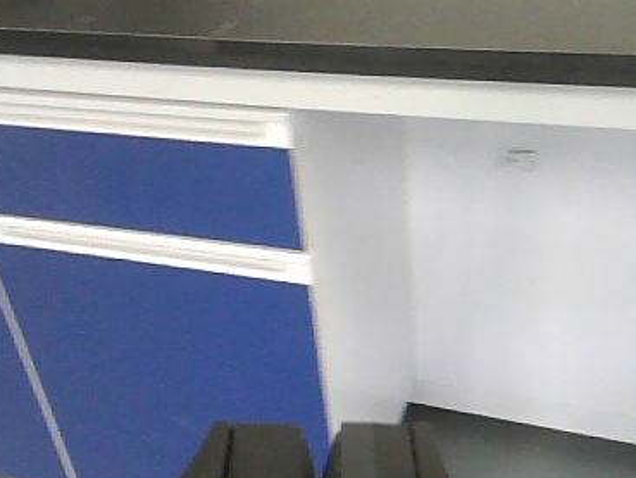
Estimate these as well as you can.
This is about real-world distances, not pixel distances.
(1) how far the spot at pixel [6, 347] from the spot at pixel [57, 31]
Solution: 17.5 in.
(2) how far is it the spot at pixel [316, 330] to the spot at pixel [498, 432]
Solution: 25.1 in.
(3) Distance of the spot at pixel [628, 345] relative to the spot at pixel [411, 154]?
Solution: 15.6 in.
(4) Answer this for the image: the spot at pixel [628, 345] closer to the camera than the spot at pixel [316, 330]?
Solution: Nope.
(5) ok so the spot at pixel [57, 31] and the spot at pixel [411, 154], which one is further away from the camera in this shot
Solution: The spot at pixel [411, 154].
(6) Compare the depth of the spot at pixel [6, 347] and the spot at pixel [498, 432]; which is closer to the camera?
Solution: The spot at pixel [6, 347].
(7) What's the depth to the spot at pixel [211, 401]?
Solution: 36.8 in.
